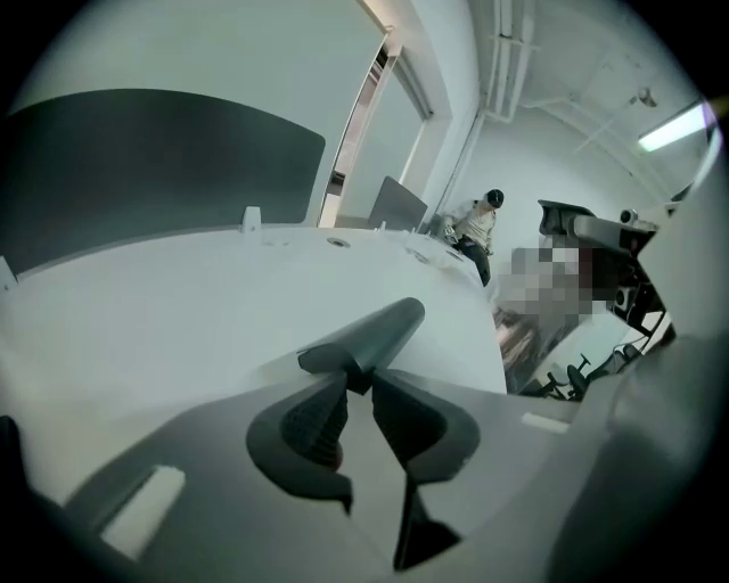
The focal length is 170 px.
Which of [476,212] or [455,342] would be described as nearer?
[455,342]

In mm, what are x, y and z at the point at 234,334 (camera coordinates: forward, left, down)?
(143, 126, 44)

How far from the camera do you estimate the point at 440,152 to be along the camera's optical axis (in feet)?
3.533

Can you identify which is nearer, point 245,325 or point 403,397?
point 403,397

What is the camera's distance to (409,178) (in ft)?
4.038

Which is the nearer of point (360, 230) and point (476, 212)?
point (360, 230)

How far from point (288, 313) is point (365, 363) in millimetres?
127

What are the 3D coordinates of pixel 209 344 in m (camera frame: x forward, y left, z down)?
(0.122, 0.141, 0.051)

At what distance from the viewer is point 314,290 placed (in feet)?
0.819

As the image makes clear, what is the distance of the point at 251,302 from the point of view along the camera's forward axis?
18.5 centimetres

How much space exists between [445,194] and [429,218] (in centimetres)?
52.6

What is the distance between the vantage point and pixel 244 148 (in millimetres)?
222

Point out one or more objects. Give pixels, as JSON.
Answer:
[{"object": "glasses case", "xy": [376, 325]}]

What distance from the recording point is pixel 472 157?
1892mm

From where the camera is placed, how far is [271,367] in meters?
0.134

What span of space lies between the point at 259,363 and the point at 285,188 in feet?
1.238

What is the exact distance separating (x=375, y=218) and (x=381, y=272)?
1.476ft

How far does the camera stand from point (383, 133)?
0.744 metres
